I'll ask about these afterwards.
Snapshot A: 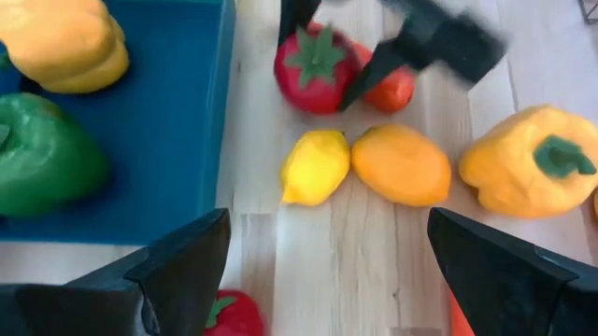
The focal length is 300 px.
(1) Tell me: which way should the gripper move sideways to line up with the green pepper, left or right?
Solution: Left.
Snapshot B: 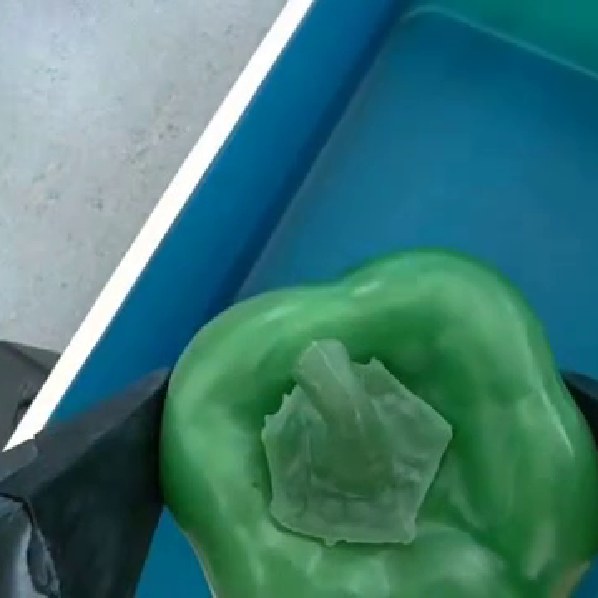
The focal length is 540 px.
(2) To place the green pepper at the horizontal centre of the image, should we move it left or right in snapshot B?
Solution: Left.
